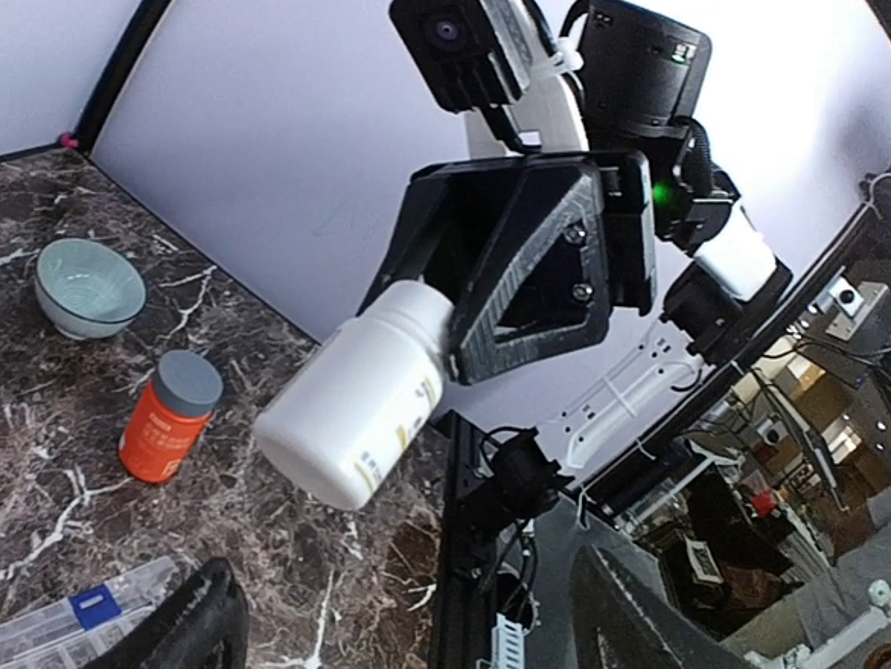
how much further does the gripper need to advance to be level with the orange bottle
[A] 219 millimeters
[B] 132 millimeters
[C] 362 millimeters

[A] 219 millimeters

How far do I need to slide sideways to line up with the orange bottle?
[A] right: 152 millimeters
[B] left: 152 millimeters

[B] left: 152 millimeters

